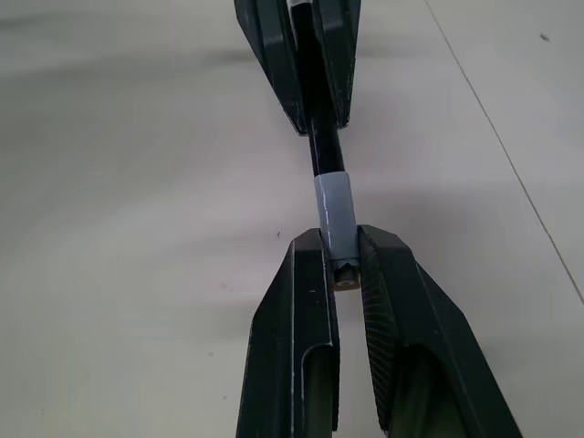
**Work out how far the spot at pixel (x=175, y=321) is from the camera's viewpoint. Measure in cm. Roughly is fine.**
Roughly 15 cm.

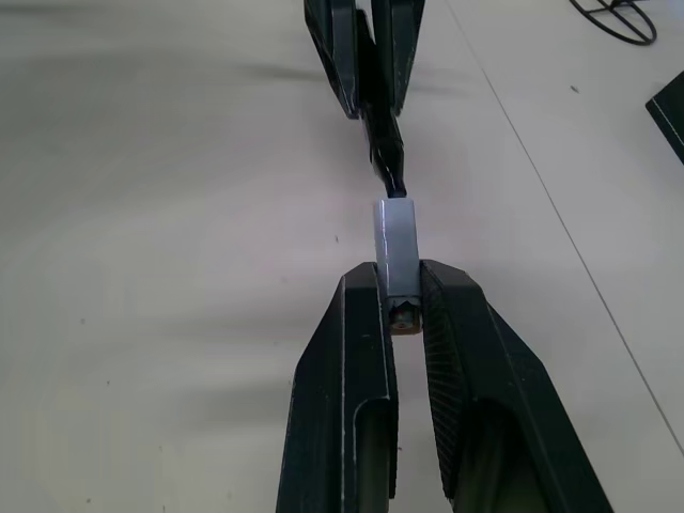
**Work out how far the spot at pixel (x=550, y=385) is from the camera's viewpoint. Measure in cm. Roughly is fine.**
Roughly 6 cm.

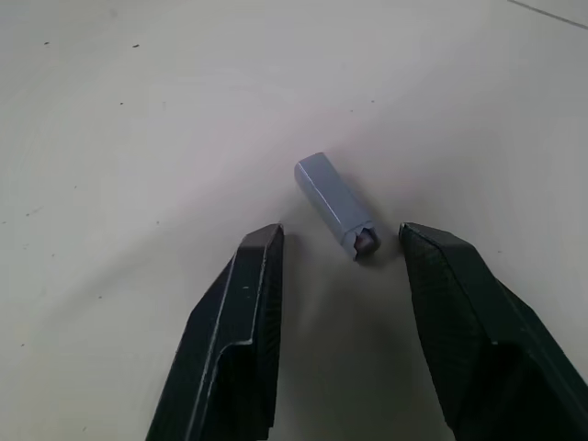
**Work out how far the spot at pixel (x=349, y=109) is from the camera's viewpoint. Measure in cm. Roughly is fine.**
Roughly 13 cm.

